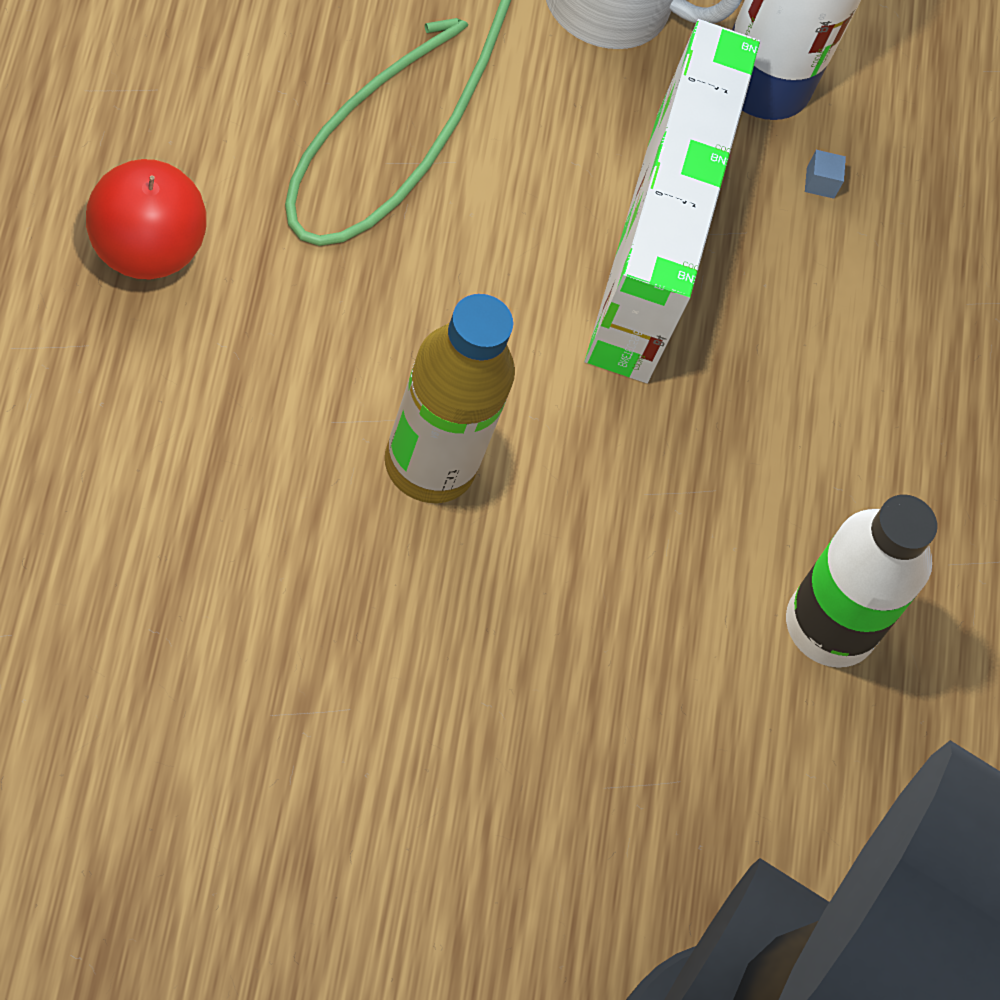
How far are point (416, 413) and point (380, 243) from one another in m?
0.168

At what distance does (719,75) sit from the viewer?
1.405m

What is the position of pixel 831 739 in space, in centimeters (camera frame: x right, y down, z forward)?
(17.4, 12.5, 133.5)

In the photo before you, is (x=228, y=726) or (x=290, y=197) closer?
(x=228, y=726)

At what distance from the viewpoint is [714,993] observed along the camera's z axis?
108.4cm

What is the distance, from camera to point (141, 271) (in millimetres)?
1350

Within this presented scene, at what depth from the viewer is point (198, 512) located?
1.323 metres

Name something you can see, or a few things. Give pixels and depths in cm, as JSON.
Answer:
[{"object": "bottle", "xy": [452, 402], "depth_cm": 126.2}]

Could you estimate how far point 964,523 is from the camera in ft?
4.637

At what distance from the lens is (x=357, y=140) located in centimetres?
145.1

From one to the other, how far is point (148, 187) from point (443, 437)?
0.209 meters

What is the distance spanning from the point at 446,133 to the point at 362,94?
53 millimetres

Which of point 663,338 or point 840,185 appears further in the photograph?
point 840,185

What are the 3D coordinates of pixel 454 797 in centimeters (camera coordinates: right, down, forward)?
(-2.3, 14.9, 127.9)

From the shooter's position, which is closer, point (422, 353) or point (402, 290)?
point (422, 353)

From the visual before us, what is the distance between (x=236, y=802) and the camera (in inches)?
49.39

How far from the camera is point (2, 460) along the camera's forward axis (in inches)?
51.75

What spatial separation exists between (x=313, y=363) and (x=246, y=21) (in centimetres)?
22.9
